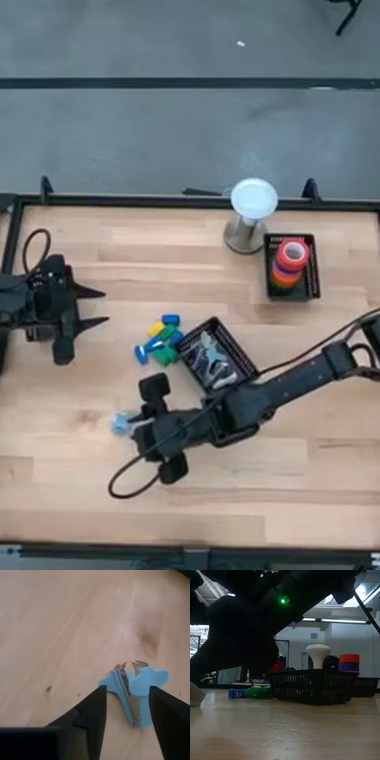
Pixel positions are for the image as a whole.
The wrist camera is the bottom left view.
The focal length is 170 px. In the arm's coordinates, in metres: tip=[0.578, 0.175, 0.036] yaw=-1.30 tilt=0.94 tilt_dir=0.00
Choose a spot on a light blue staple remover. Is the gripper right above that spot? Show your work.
Light blue staple remover: pixel (134, 687)
Where the gripper would land: (107, 711)
Offset right in the image ≈ 0.016 m
Offset up in the image ≈ 0.016 m
Image right, in the arm's axes = (cos(yaw), sin(yaw)) = (cos(-1.30), sin(-1.30)) = (0.267, -0.964)
Image up, in the arm's axes = (-sin(yaw), cos(yaw)) = (0.964, 0.267)
Move = offset right × image right + offset up × image up = 0.016 × (0.267, -0.964) + 0.016 × (0.964, 0.267) = (0.020, -0.011) m
Goal = tip + move = (0.578, 0.175) + (0.020, -0.011) = (0.598, 0.164) m
Distance to move = √(0.020² + (-0.011)²) = 0.023 m
Lined up (within 0.02 m)? 0.023 ≥ 0.02, so no
